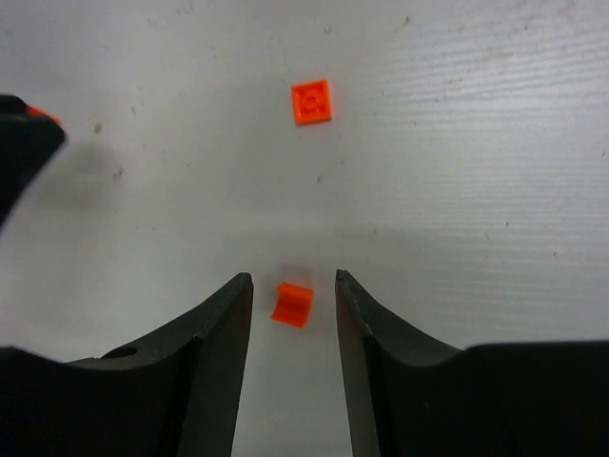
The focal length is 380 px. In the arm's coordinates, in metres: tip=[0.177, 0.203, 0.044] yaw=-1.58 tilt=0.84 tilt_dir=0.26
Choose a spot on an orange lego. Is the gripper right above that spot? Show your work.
Orange lego: pixel (295, 300)
Spot straight below the gripper: (311, 268)
Gap right in the image ~ -0.007 m
Gap up in the image ~ -0.014 m
Image right, in the arm's axes = (cos(yaw), sin(yaw)) = (cos(-1.58), sin(-1.58)) = (-0.009, -1.000)
Image up, in the arm's axes = (-sin(yaw), cos(yaw)) = (1.000, -0.009)
Move = gap right * image right + gap up * image up = -0.007 * (-0.009, -1.000) + (-0.014) * (1.000, -0.009) = (-0.014, 0.007) m
Target = tip + move = (0.177, 0.203) + (-0.014, 0.007) = (0.163, 0.210) m
Distance to move = sqrt((-0.014)**2 + 0.007**2) = 0.016 m
Lined up (within 0.02 m)? 0.016 < 0.02, so yes
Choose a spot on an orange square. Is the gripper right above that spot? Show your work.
Orange square: pixel (311, 104)
Spot straight below the gripper: (311, 268)
Gap right in the image ~ 0.003 m
Gap up in the image ~ 0.073 m
Image right, in the arm's axes = (cos(yaw), sin(yaw)) = (cos(-1.58), sin(-1.58)) = (-0.009, -1.000)
Image up, in the arm's axes = (-sin(yaw), cos(yaw)) = (1.000, -0.009)
Move = gap right * image right + gap up * image up = 0.003 * (-0.009, -1.000) + 0.073 * (1.000, -0.009) = (0.073, -0.004) m
Target = tip + move = (0.177, 0.203) + (0.073, -0.004) = (0.250, 0.199) m
Distance to move = sqrt(0.073**2 + (-0.004)**2) = 0.073 m
Lined up (within 0.02 m)? 0.073 >= 0.02, so no
